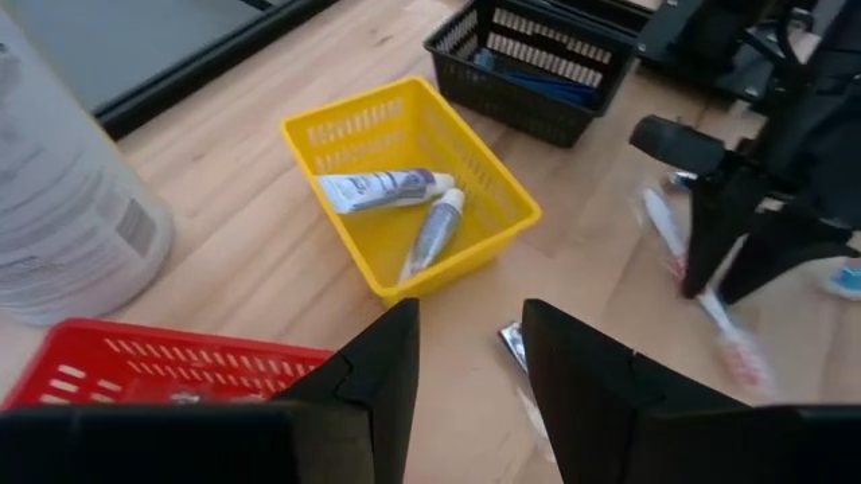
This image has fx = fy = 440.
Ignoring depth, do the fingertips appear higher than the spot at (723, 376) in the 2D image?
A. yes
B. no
A
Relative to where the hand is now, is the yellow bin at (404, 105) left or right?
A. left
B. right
A
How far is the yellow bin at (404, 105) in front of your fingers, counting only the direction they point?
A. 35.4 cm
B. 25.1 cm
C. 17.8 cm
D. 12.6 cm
B
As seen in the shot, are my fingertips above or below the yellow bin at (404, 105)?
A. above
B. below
B
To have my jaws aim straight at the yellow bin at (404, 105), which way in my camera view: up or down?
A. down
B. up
B
